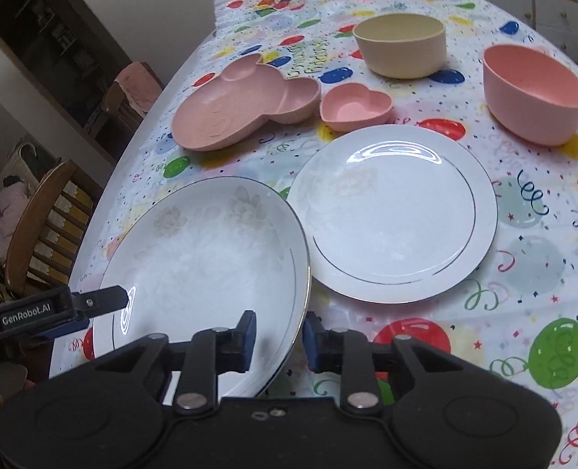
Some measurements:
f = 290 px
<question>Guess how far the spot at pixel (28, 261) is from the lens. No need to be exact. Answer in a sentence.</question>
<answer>From the viewpoint of this photo, the spot at pixel (28, 261) is 54 cm away.</answer>
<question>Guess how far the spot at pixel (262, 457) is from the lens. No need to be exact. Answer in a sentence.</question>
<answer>From the viewpoint of this photo, the spot at pixel (262, 457) is 4 cm away.</answer>
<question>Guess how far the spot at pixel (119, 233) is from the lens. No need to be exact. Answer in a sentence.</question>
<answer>From the viewpoint of this photo, the spot at pixel (119, 233) is 32 cm away.</answer>
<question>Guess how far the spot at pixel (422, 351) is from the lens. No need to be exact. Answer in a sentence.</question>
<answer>From the viewpoint of this photo, the spot at pixel (422, 351) is 8 cm away.</answer>
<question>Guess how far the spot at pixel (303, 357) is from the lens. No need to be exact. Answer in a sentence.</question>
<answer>From the viewpoint of this photo, the spot at pixel (303, 357) is 17 cm away.</answer>
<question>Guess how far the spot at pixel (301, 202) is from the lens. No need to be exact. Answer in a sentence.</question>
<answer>From the viewpoint of this photo, the spot at pixel (301, 202) is 22 cm away.</answer>
